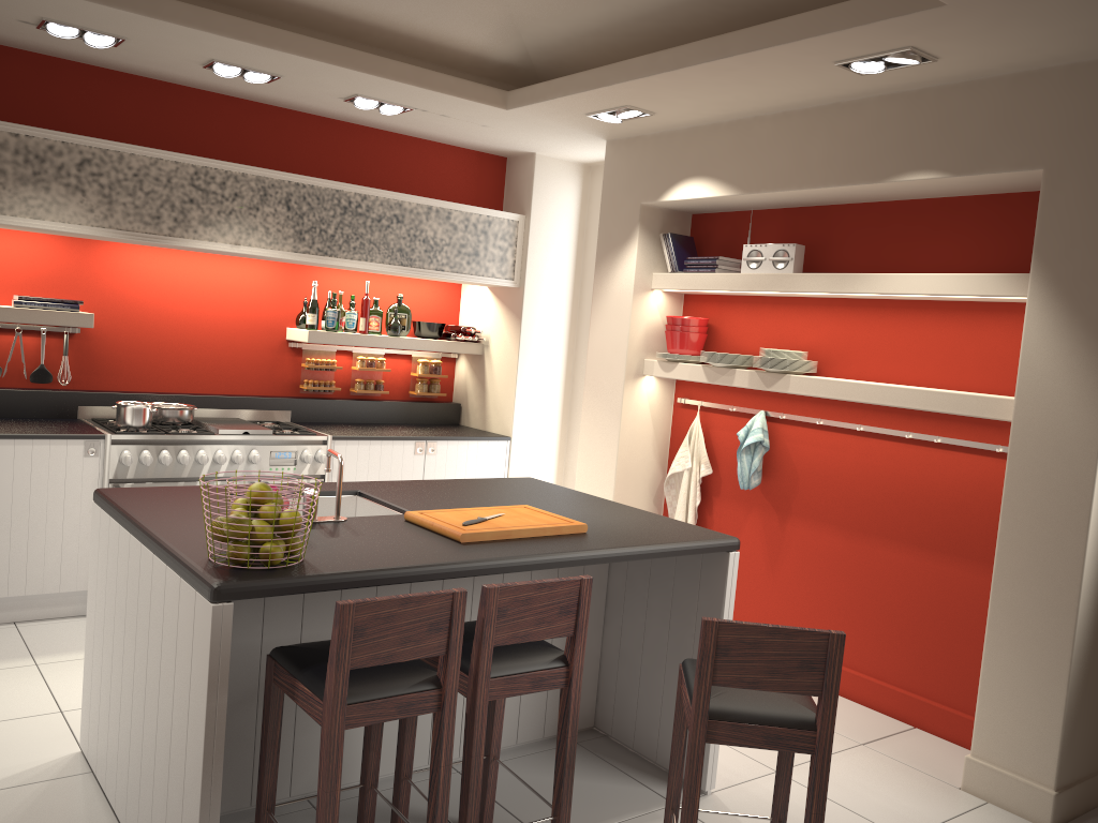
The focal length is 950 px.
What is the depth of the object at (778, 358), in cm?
515.5
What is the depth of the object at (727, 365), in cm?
545.6
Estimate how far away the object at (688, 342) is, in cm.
579.0
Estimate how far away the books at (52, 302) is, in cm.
545.5
